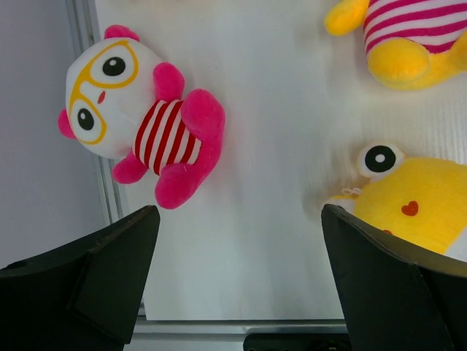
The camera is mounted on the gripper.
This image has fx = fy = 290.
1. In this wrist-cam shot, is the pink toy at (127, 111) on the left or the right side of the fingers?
left
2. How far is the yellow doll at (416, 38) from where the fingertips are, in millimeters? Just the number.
195
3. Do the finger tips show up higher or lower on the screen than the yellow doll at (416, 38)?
Lower
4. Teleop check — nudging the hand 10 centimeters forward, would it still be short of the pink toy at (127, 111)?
Yes
